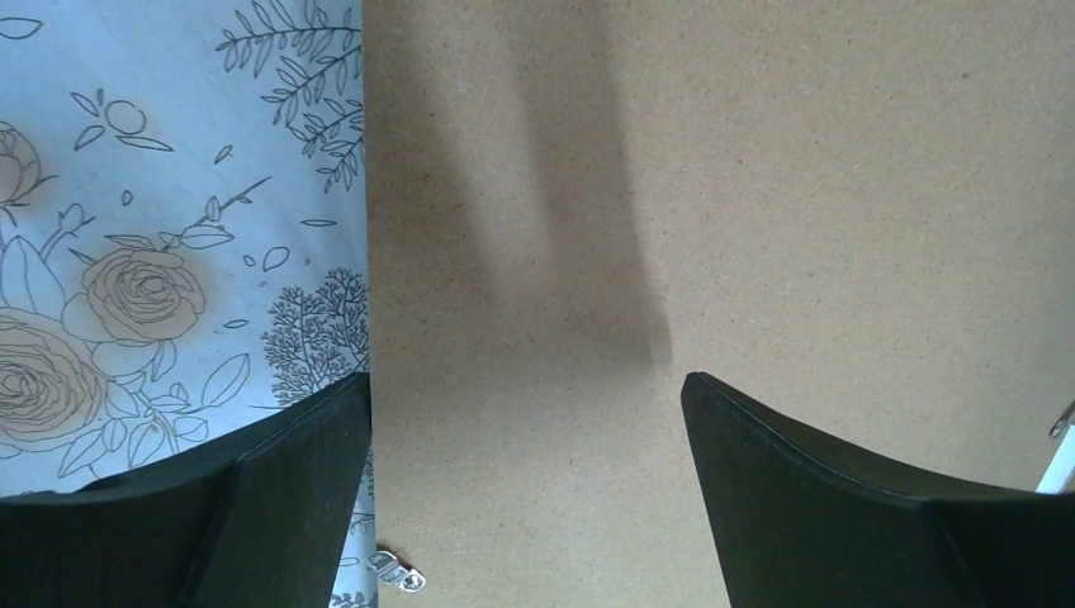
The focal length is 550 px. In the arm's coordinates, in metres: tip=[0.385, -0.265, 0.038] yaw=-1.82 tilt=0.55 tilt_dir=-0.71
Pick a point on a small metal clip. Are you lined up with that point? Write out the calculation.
Small metal clip: at (397, 575)
Where the gripper would land: (527, 369)
Gap right in the picture ≈ -0.043 m
Gap up in the picture ≈ -0.070 m
Picture right, in the arm's axes = (cos(yaw), sin(yaw)) = (cos(-1.82), sin(-1.82)) = (-0.247, -0.969)
Picture up, in the arm's axes = (-sin(yaw), cos(yaw)) = (0.969, -0.247)
Move = gap right * picture right + gap up * picture up = -0.043 * (-0.247, -0.969) + (-0.070) * (0.969, -0.247) = (-0.057, 0.059) m
New position = tip + move = (0.385, -0.265) + (-0.057, 0.059) = (0.328, -0.206) m
Distance to move = sqrt((-0.057)^2 + 0.059^2) = 0.082 m
Lined up (within 0.02 m)? 0.082 >= 0.02, so no
